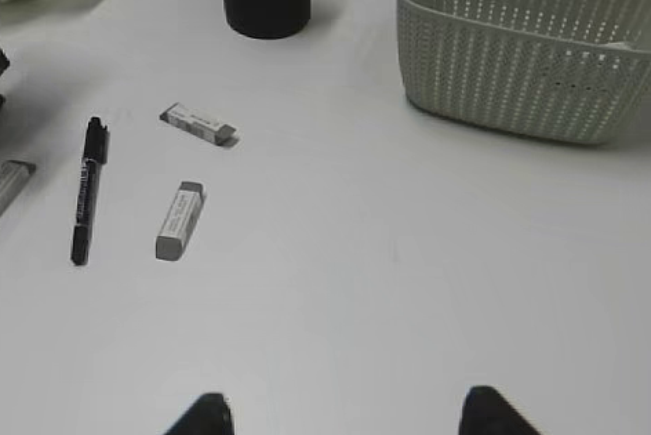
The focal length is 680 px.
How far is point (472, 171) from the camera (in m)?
0.49
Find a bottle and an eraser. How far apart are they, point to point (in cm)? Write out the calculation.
Bottle: at (254, 17), depth ≈ 57.5 cm
Eraser: at (181, 221), depth ≈ 43.6 cm
Offset across the image ≈ 19.1 cm
Depth offset = 57.5 − 43.6 = 13.9 cm
Total distance = √(offset across the image² + depth offset²) = √(19.1² + 13.9²) = 23.6 cm
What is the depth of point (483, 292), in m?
0.42
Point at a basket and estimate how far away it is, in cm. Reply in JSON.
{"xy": [542, 66], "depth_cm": 46.6}
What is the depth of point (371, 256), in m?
0.44
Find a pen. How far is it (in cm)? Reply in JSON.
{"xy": [98, 134], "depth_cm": 48.7}
